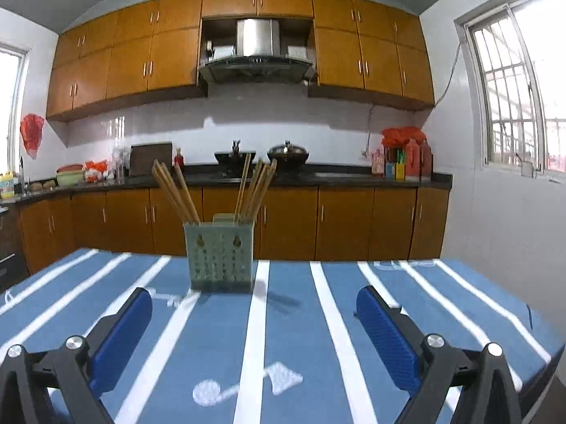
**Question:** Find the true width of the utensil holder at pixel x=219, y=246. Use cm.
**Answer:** 12.7 centimeters

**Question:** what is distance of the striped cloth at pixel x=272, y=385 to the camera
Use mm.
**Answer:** 255 millimeters

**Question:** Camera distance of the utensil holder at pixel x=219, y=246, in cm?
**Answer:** 46.2 centimeters

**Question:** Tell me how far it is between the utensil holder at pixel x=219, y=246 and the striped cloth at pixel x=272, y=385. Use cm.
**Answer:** 27.2 centimeters

